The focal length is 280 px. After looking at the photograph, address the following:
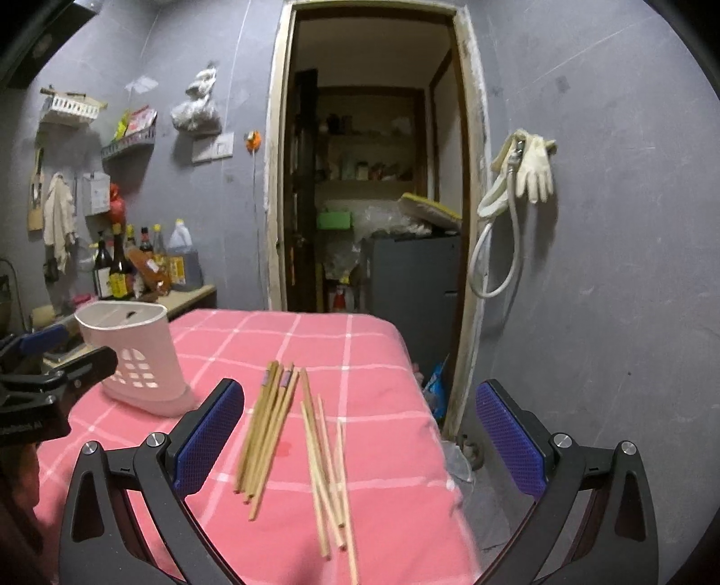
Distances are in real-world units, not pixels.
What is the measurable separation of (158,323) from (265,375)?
0.571ft

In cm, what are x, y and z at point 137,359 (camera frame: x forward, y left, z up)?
(23.6, 25.0, -6.7)

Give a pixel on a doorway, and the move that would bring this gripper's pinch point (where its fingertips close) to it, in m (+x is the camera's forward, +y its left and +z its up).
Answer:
[374, 180], offset (1.912, -0.131, 0.983)

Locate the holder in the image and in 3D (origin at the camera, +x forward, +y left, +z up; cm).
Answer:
(135, 356), at (23.4, 25.1, -6.3)

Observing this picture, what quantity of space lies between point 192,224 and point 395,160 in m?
1.673

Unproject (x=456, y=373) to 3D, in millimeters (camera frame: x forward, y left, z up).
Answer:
(1076, -411, -305)

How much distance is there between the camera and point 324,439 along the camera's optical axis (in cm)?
25.7

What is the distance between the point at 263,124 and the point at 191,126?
0.870ft

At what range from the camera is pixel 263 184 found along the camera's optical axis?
2.722 feet

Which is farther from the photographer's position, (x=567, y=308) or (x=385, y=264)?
(x=385, y=264)

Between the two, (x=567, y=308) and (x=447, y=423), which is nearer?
(x=567, y=308)

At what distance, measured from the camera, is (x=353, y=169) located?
6.594 ft

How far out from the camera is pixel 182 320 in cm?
54.2

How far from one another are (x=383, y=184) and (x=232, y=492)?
2193mm

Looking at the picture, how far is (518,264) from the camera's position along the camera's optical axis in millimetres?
822

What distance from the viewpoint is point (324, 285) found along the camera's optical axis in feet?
6.893

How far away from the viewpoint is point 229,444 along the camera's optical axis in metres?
0.240

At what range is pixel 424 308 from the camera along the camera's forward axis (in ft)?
4.396

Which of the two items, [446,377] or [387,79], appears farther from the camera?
[387,79]

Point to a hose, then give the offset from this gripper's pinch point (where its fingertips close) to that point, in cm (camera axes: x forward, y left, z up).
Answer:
[516, 225], offset (58.8, -48.0, 26.5)
